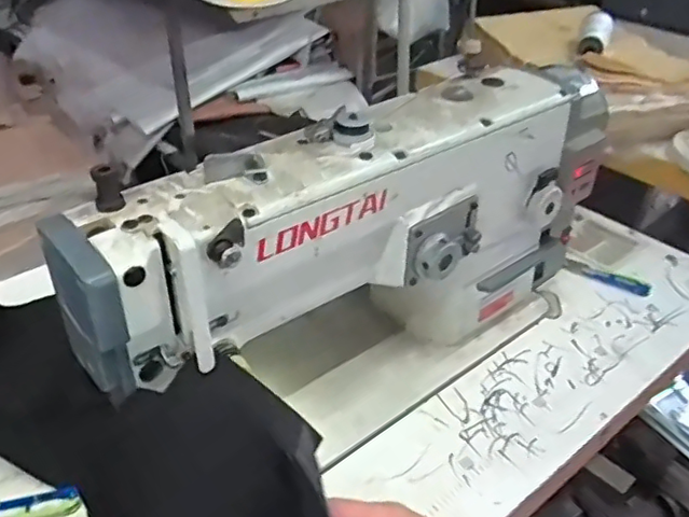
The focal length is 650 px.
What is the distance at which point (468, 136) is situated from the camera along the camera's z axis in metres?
0.51

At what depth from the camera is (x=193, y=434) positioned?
371 mm

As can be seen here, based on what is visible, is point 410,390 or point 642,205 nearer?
point 410,390

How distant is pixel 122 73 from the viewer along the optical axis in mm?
1658

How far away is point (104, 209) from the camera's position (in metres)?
0.40

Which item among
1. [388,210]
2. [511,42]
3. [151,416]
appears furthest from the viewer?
[511,42]

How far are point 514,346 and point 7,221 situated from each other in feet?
4.22

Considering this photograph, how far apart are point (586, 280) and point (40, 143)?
4.922 ft

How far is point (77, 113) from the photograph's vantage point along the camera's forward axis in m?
1.76

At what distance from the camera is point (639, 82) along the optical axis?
31.76 inches

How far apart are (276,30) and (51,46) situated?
0.80 meters

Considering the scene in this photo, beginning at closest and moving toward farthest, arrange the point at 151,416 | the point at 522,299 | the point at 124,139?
the point at 151,416, the point at 522,299, the point at 124,139

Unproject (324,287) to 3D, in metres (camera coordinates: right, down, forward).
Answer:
(-0.016, 0.021, 0.487)

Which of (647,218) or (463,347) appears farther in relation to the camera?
(647,218)

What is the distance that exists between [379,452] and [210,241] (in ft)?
0.82

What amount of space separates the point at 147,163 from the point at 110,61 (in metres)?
0.29

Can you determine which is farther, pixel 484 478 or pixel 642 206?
pixel 642 206

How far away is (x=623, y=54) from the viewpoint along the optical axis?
3.132 feet

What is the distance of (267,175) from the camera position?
0.44 meters

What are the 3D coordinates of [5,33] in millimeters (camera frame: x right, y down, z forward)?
(-1171, -777, 2212)

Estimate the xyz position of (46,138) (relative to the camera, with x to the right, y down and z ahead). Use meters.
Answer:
(-0.802, -0.324, 1.728)

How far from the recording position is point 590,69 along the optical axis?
80.8 cm

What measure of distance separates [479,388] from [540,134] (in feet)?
0.76
